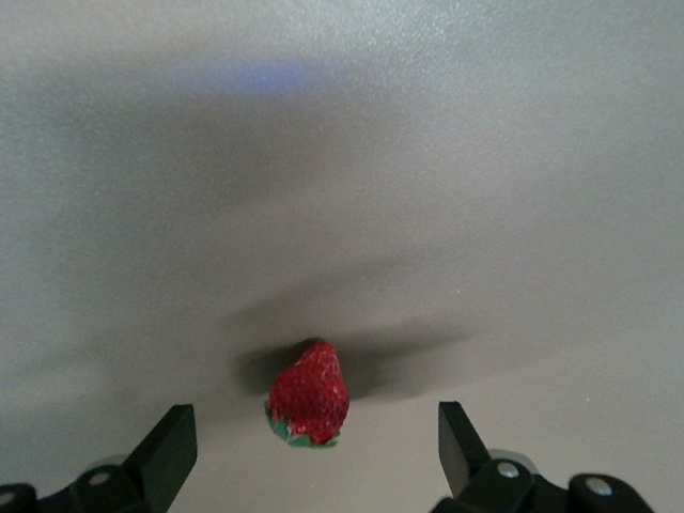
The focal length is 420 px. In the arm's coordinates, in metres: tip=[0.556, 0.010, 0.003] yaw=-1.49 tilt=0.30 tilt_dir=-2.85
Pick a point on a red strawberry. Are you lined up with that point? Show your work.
Red strawberry: pixel (310, 395)
Where the gripper would land: (317, 408)
Offset right in the picture: about -0.002 m
Offset up in the picture: about 0.017 m
Picture right, in the arm's axes = (cos(yaw), sin(yaw)) = (cos(-1.49), sin(-1.49)) = (0.081, -0.997)
Picture up, in the arm's axes = (-sin(yaw), cos(yaw)) = (0.997, 0.081)
Move = offset right * picture right + offset up * picture up = -0.002 * (0.081, -0.997) + 0.017 * (0.997, 0.081) = (0.017, 0.003) m
Target = tip + move = (0.556, 0.010) + (0.017, 0.003) = (0.573, 0.013) m
Distance to move = sqrt(0.017^2 + 0.003^2) = 0.017 m
Lined up (within 0.02 m)? 0.017 < 0.02, so yes
